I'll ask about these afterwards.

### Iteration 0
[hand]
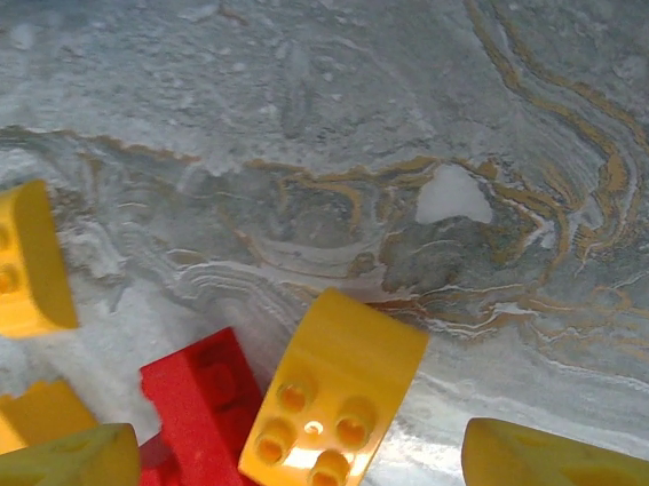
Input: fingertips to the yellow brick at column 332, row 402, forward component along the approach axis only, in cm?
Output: 1.9 centimetres
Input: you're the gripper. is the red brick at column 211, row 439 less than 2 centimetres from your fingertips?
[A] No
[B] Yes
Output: [A]

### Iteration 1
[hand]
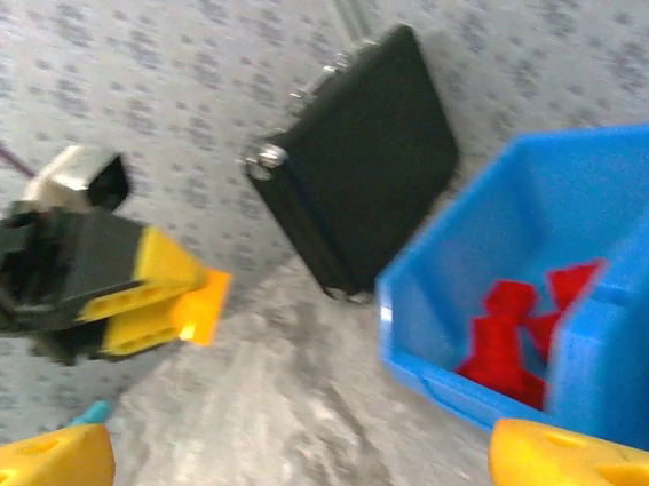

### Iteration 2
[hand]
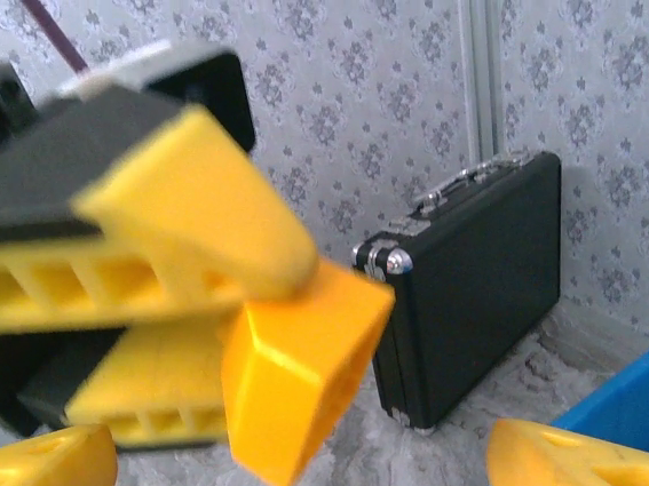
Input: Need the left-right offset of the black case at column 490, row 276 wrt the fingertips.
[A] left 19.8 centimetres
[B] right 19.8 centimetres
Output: [B]
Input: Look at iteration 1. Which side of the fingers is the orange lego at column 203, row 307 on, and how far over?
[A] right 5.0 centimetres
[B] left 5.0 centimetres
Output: [B]

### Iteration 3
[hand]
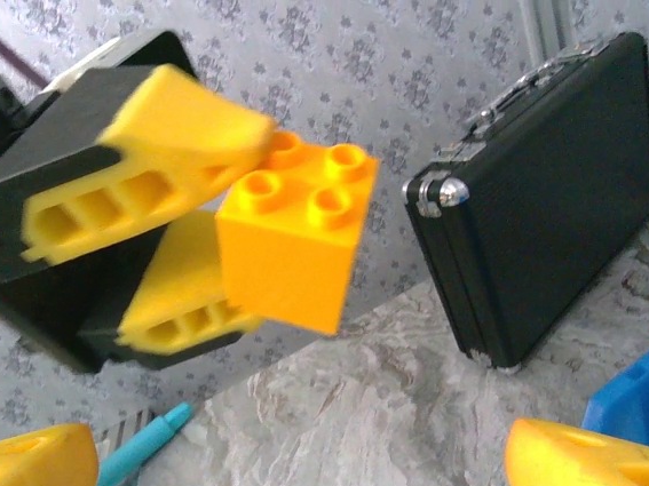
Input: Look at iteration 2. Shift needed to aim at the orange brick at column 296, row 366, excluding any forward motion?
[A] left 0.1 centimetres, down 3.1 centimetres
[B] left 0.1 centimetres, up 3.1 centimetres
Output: [B]
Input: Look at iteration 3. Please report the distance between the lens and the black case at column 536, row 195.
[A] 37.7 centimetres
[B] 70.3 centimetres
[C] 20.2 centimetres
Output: [A]
